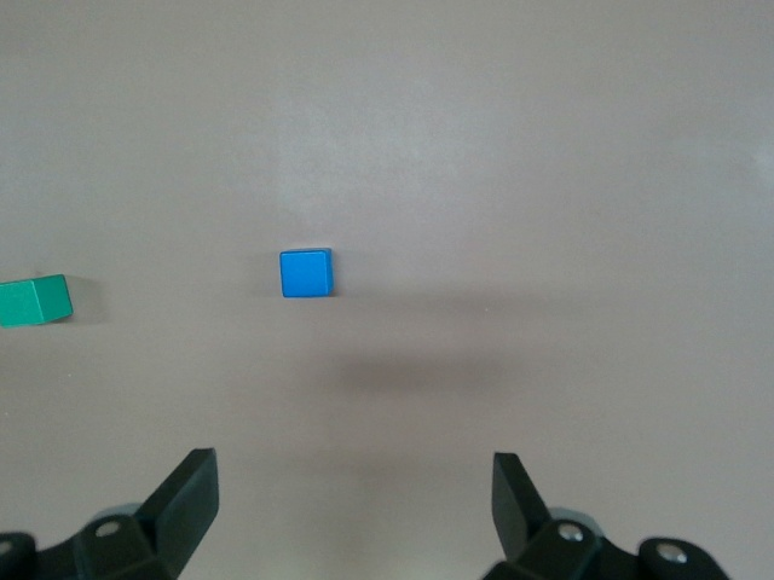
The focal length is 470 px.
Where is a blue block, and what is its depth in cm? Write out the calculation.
Pixel: (305, 268)
Edges: (281, 274), (333, 271)
Span in pixels = √((333 − 281)² + (274 − 271)²) = 52 px
Physical span ≈ 5.6 cm
Distance = focal length × physical span ÷ span in pixels = 470 × 5.6 ÷ 52 = 50.6 cm
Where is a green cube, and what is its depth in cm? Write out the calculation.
Pixel: (36, 301)
Edges: (30, 279), (37, 322)
Span in pixels = √((37 − 30)² + (322 − 279)²) = 44 px
Physical span ≈ 4.8 cm
Distance = focal length × physical span ÷ span in pixels = 470 × 4.8 ÷ 44 = 51.3 cm
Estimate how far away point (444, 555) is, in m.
0.609
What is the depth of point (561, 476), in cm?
59.0
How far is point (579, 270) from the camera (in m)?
0.547
